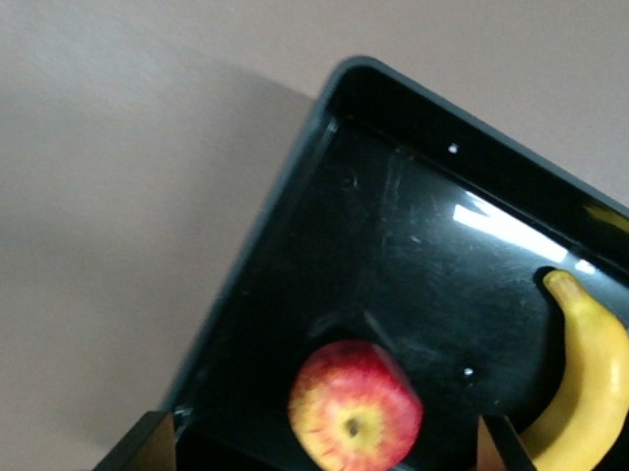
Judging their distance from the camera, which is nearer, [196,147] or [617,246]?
[617,246]

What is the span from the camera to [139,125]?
1.030 feet

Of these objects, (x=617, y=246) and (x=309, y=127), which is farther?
(x=617, y=246)

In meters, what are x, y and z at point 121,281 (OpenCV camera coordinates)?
(-0.117, 0.028, 0.324)

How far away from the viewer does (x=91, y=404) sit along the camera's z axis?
1.091 feet

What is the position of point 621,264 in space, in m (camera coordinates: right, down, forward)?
(0.195, 0.018, 0.313)

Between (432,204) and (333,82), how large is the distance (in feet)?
0.430

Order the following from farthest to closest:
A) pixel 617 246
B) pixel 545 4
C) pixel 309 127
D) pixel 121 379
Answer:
1. pixel 121 379
2. pixel 545 4
3. pixel 617 246
4. pixel 309 127

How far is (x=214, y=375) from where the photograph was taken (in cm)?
32.9

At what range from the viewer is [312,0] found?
1.003 ft

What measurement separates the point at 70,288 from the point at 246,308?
10.6 cm

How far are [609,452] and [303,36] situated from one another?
1.117 ft

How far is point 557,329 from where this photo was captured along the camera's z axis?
0.326 meters

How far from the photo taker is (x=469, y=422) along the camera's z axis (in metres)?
0.333

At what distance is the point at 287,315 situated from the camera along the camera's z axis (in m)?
0.324

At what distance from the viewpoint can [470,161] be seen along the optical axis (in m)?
0.273

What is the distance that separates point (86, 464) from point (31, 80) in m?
0.236

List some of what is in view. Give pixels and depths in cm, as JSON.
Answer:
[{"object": "banana", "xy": [588, 392], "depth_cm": 29.3}, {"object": "apple", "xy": [355, 407], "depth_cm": 26.3}]
